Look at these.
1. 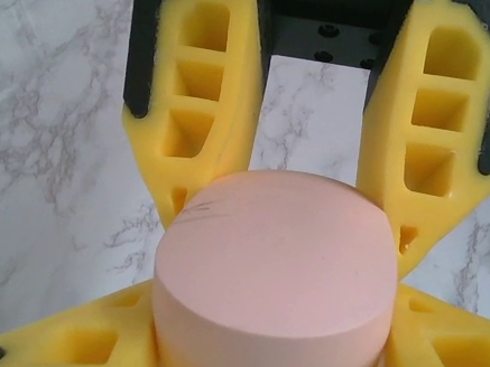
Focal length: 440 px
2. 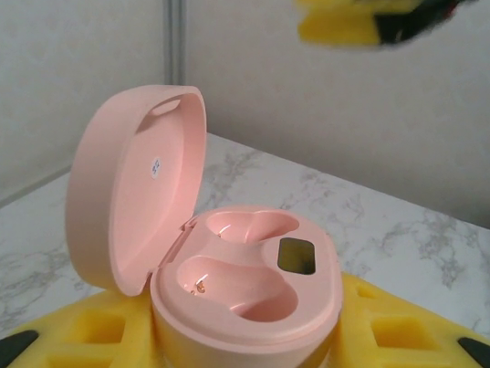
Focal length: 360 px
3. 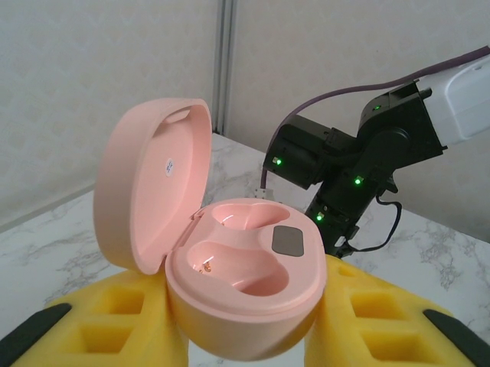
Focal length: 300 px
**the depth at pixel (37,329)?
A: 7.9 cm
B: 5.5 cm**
B

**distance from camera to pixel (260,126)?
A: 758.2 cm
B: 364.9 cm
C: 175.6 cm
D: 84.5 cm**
D

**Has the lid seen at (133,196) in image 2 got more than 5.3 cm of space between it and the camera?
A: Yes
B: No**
A

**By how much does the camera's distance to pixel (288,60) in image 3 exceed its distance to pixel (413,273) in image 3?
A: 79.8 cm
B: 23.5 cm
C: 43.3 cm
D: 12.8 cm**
B

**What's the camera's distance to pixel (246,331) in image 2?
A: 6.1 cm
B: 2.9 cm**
A

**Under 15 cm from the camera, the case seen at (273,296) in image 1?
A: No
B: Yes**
B

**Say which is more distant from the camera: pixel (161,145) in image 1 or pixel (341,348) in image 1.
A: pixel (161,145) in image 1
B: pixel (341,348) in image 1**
A

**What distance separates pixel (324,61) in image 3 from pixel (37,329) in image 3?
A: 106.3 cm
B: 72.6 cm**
B

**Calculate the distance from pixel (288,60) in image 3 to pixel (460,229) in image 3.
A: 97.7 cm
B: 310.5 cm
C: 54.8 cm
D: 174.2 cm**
C

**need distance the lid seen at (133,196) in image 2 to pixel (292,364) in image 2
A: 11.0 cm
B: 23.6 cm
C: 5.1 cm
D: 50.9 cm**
C

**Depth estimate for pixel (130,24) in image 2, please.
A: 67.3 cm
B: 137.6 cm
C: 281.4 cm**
A

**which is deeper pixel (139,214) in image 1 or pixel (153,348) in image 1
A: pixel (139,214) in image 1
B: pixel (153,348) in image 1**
A

